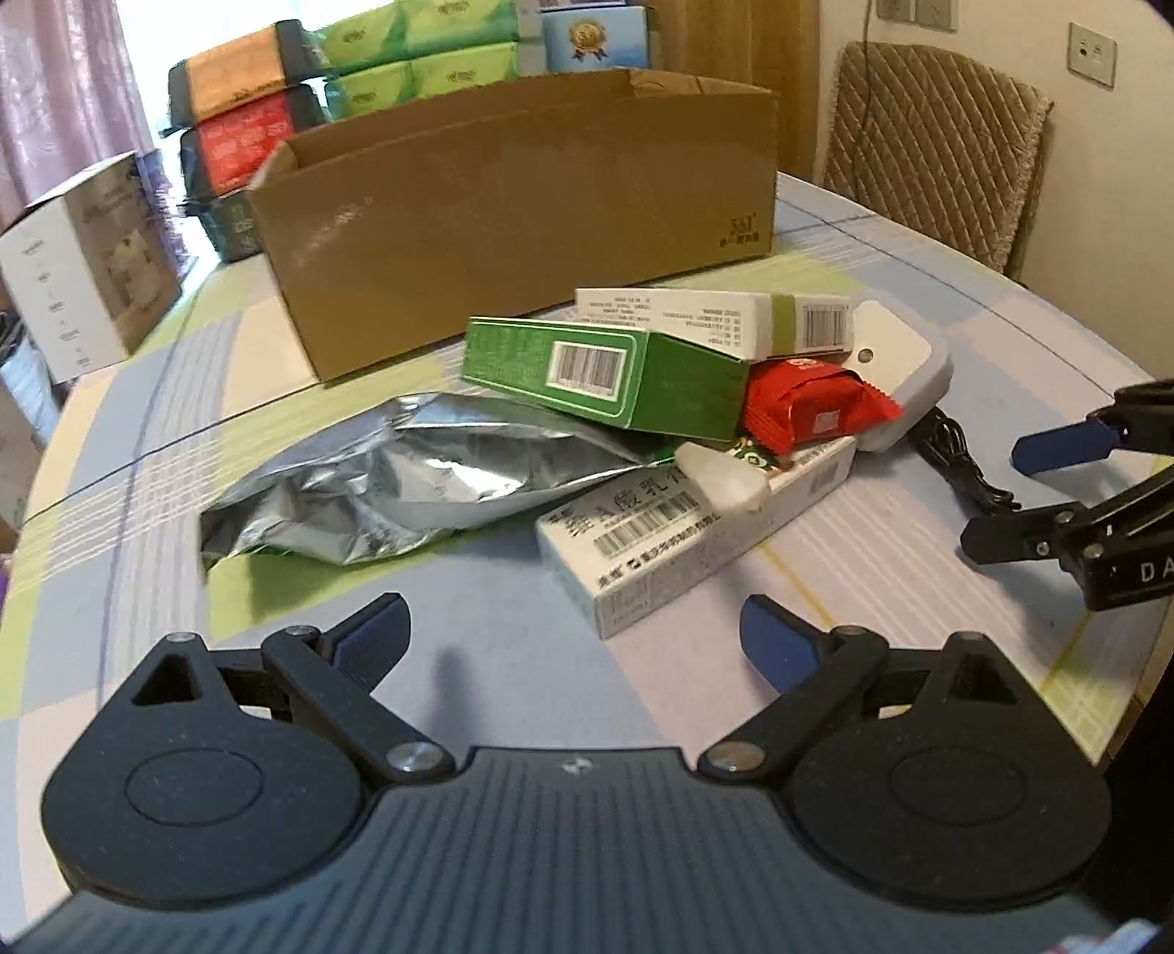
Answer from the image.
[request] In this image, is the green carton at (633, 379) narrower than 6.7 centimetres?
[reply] yes
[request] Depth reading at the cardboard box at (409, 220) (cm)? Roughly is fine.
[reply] Looks like 26 centimetres.
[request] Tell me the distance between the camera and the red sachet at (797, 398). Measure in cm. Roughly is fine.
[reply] The depth is 18 centimetres.
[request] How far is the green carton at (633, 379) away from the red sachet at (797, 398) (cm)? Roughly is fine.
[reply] That's roughly 6 centimetres.
